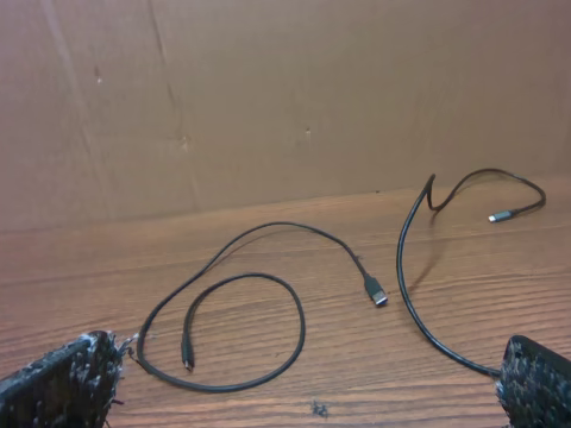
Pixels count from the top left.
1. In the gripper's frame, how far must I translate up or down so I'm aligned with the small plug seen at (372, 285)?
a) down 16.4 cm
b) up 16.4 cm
a
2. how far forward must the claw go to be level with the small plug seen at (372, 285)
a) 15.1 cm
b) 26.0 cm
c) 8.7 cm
b
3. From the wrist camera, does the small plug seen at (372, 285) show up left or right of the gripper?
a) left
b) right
b
